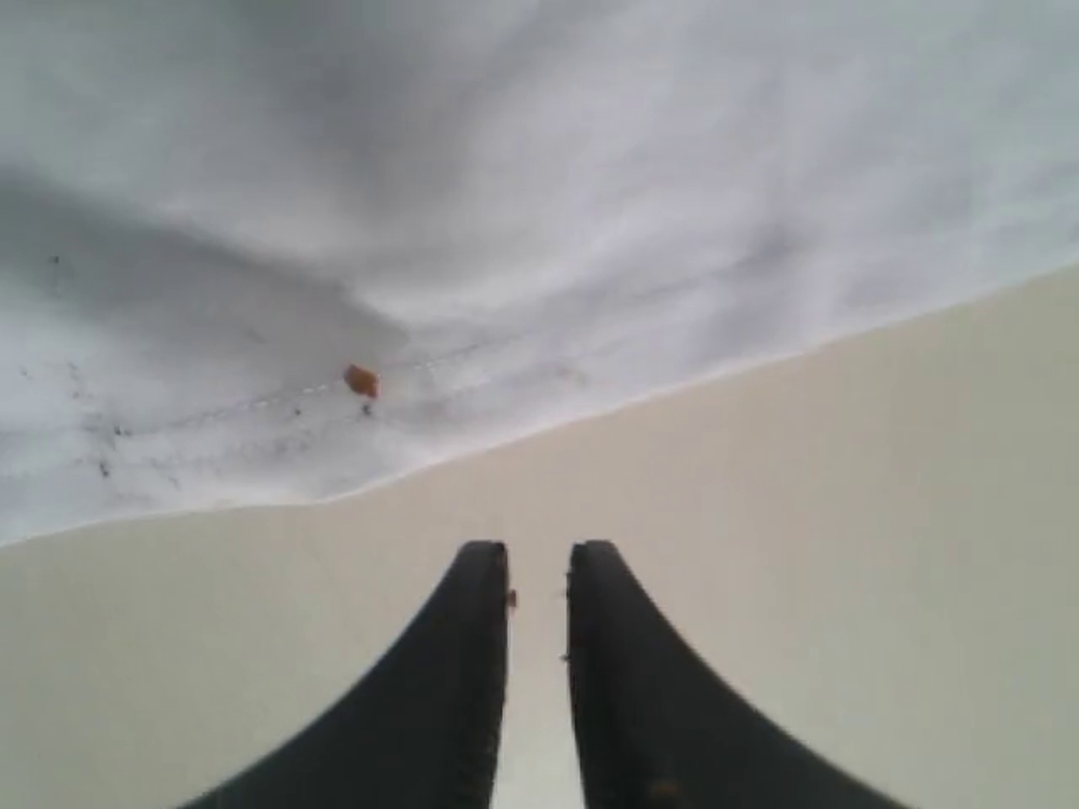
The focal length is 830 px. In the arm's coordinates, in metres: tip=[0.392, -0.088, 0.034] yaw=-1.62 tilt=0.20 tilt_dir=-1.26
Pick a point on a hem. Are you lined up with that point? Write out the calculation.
Hem: pixel (503, 412)
Where the gripper would land: (483, 449)
Gap right in the picture ~ 0.004 m
Gap up in the picture ~ 0.008 m
Picture right, in the arm's axes = (cos(yaw), sin(yaw)) = (cos(-1.62), sin(-1.62)) = (-0.049, -0.999)
Picture up, in the arm's axes = (-sin(yaw), cos(yaw)) = (0.999, -0.049)
Move = gap right * picture right + gap up * picture up = 0.004 * (-0.049, -0.999) + 0.008 * (0.999, -0.049) = (0.008, -0.004) m
New position = tip + move = (0.392, -0.088) + (0.008, -0.004) = (0.400, -0.092) m
Distance to move = sqrt(0.008**2 + (-0.004)**2) = 0.009 m
Lined up (within 0.02 m)? 0.009 < 0.02, so yes
